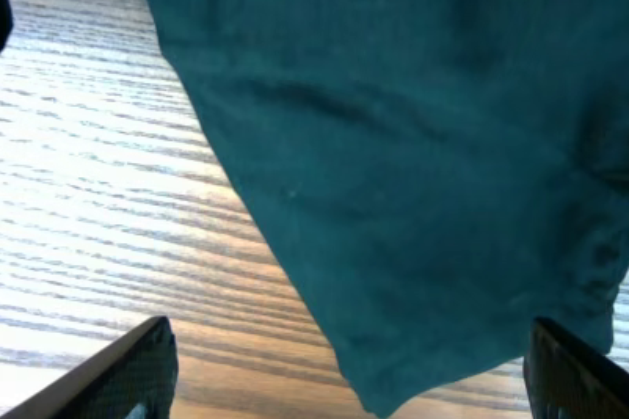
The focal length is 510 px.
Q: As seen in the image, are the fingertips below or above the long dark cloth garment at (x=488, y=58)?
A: In the image, the fingertips are below the long dark cloth garment at (x=488, y=58).
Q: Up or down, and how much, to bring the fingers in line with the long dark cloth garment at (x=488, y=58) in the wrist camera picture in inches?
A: 1.1in up in the tool frame.
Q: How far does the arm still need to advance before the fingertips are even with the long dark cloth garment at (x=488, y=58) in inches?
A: 3.8in from the fingertips.
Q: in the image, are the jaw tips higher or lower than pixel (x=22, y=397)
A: The jaw tips are higher in the image.
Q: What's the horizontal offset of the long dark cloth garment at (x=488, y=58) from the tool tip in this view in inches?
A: Roughly 1.8in right.
